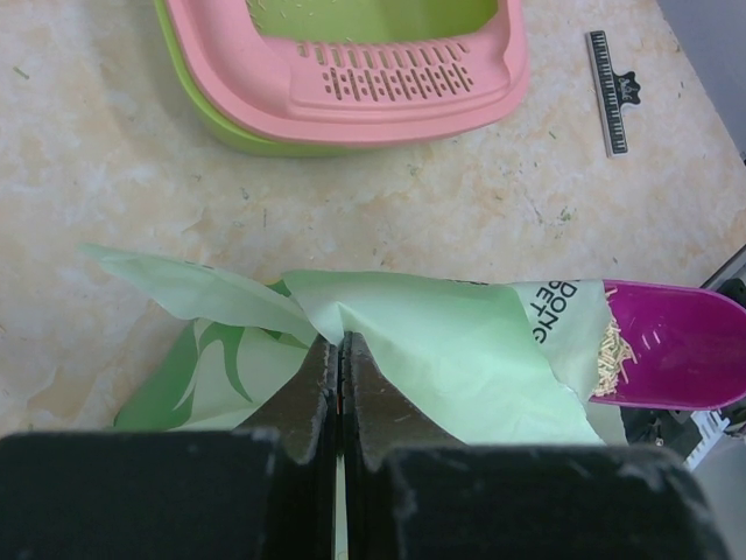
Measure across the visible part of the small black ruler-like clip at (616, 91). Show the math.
Real span ≈ 4.6 cm
Opposite edges: (598, 95), (639, 87)
Apparent span = √((639 - 598)² + (95 - 87)²) = 42 px
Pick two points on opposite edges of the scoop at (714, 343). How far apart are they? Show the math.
Real span ≈ 5.3 cm
Opposite edges: (708, 408), (719, 295)
Apparent span = √((719 - 708)² + (408 - 295)²) = 114 px
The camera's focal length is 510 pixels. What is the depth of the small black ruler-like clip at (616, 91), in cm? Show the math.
Depth = focal length × real span / apparent span = 510 × 4.6 / 42 = 55.9 cm
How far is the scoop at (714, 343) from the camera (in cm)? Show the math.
Depth = focal length × real span / apparent span = 510 × 5.3 / 114 = 23.7 cm
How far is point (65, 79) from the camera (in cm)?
36.0
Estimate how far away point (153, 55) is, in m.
0.386
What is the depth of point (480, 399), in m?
0.174
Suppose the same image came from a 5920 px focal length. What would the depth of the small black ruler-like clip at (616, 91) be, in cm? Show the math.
Depth = focal length × real span / apparent span = 5920 × 4.6 / 42 = 648.4 cm
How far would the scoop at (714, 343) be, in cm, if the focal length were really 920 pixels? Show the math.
Depth = focal length × real span / apparent span = 920 × 5.3 / 114 = 42.8 cm
